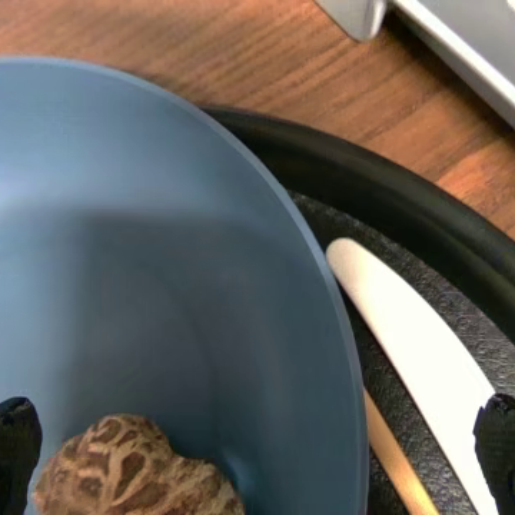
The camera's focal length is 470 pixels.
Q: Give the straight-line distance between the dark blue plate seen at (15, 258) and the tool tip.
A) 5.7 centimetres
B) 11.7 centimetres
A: B) 11.7 centimetres
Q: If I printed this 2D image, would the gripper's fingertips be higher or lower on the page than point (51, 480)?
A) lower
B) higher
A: B) higher
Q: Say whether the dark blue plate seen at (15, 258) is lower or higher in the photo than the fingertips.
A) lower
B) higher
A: B) higher
